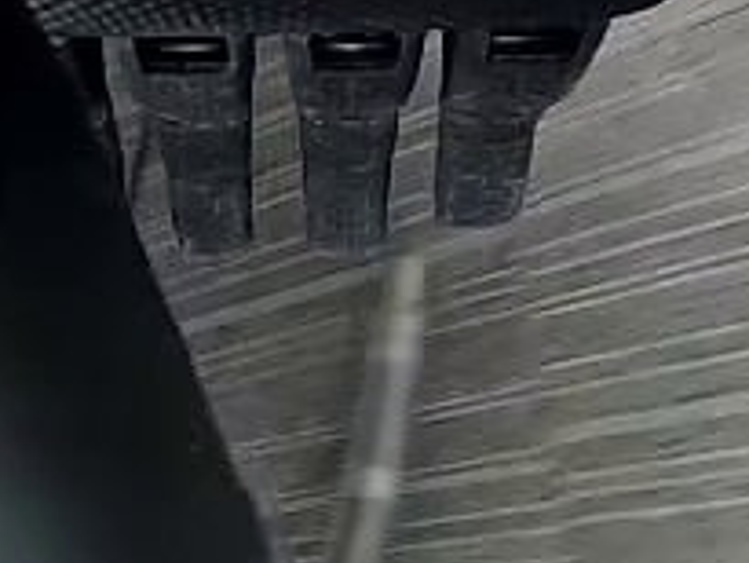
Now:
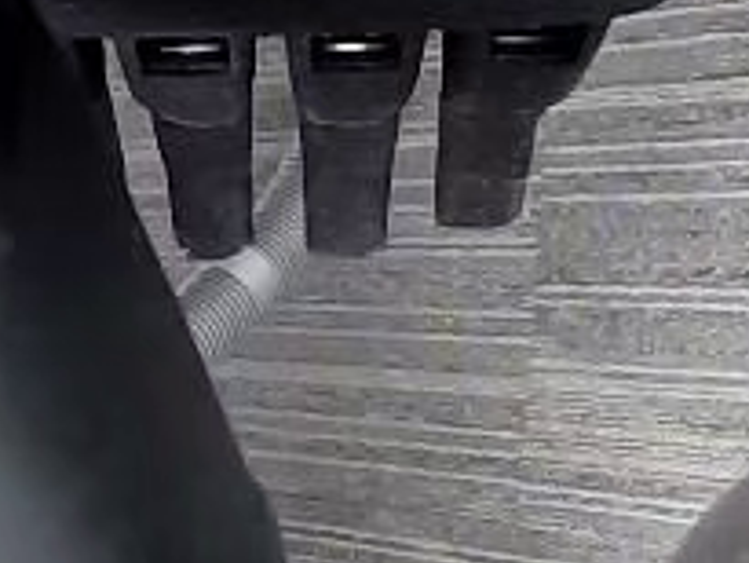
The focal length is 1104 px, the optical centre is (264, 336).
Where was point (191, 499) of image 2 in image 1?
on the gripper
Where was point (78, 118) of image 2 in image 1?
on the gripper
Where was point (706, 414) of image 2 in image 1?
out of view
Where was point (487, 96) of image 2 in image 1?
on the gripper
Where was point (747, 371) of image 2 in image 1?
out of view
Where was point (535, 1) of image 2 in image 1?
on the gripper
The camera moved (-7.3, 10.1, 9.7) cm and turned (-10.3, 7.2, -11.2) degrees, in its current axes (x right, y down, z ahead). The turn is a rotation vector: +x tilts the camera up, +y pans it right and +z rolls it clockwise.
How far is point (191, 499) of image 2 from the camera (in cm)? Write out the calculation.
Same point in image 1: it moves with the camera, so can't triangulate
Depth ≈ 7.3 cm
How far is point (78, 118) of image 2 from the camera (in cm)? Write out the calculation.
Same point in image 1: it moves with the camera, so can't triangulate
Depth ≈ 6.7 cm
